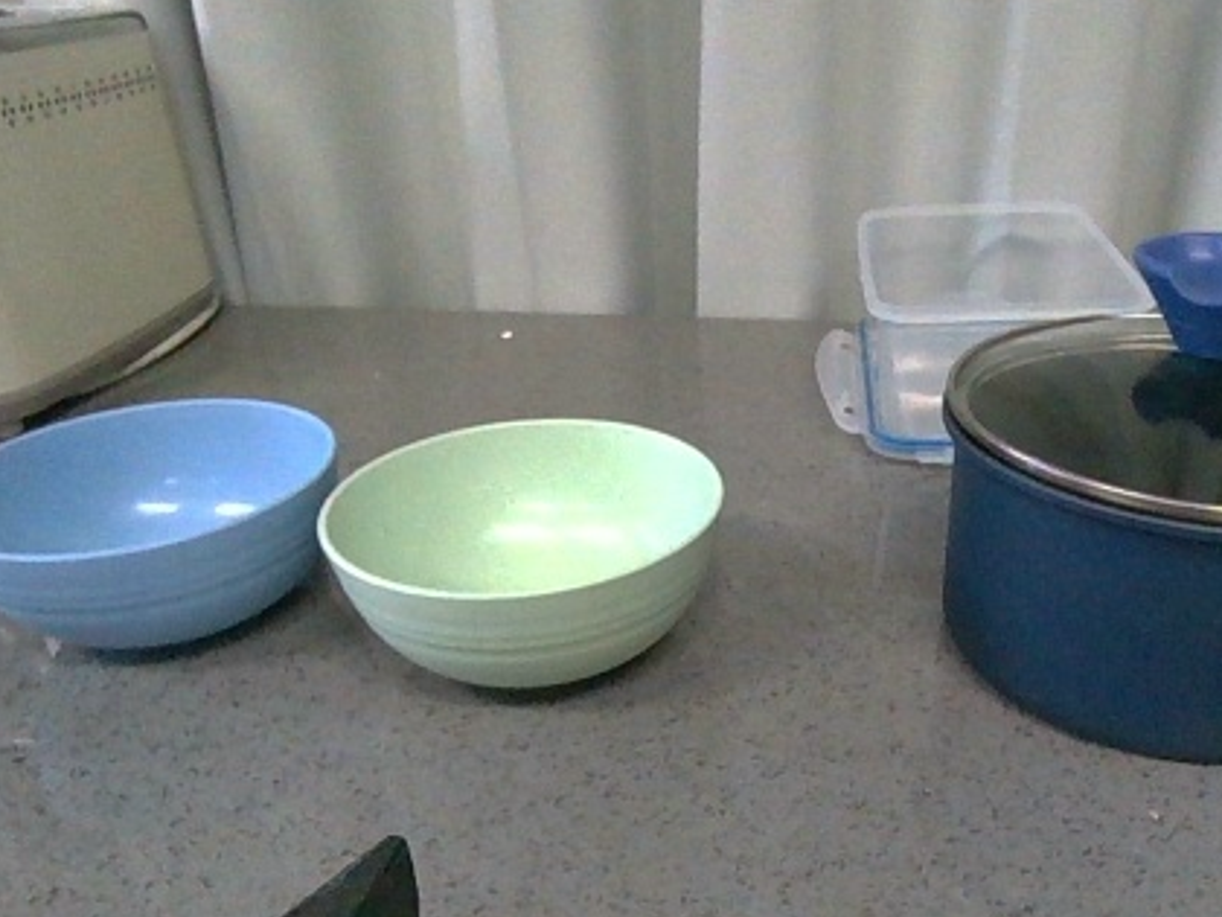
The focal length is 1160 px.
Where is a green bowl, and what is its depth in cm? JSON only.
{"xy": [519, 554], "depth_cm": 43.8}
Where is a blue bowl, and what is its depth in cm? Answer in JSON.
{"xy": [33, 522], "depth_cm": 42.1}
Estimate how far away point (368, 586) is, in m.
0.339
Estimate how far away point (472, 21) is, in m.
0.651
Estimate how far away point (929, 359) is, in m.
0.524
